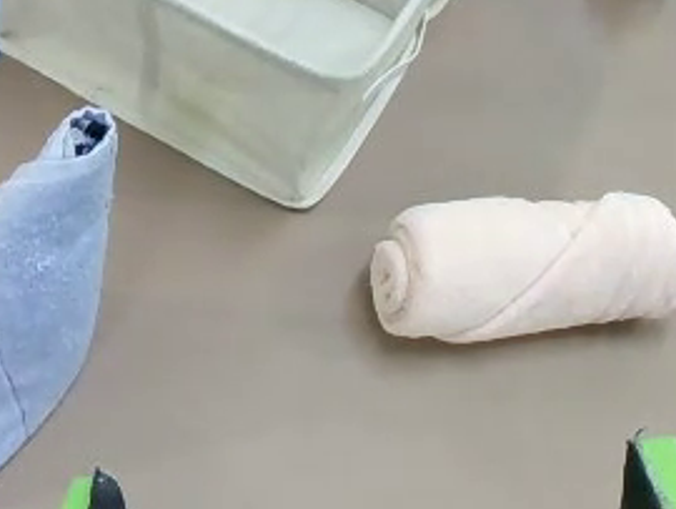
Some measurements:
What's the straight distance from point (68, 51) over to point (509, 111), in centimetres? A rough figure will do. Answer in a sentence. The distance separating point (68, 51) and point (509, 111) is roughly 35 cm.
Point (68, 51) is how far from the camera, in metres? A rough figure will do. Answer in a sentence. From the viewpoint of this photo, point (68, 51) is 0.59 m away.
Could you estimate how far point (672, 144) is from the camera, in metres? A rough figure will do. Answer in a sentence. The distance from the camera to point (672, 144) is 0.75 m.
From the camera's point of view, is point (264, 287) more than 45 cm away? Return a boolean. true
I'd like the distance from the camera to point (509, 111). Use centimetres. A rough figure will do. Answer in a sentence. The distance between the lens and point (509, 111) is 72 cm.
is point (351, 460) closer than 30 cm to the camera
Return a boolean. false
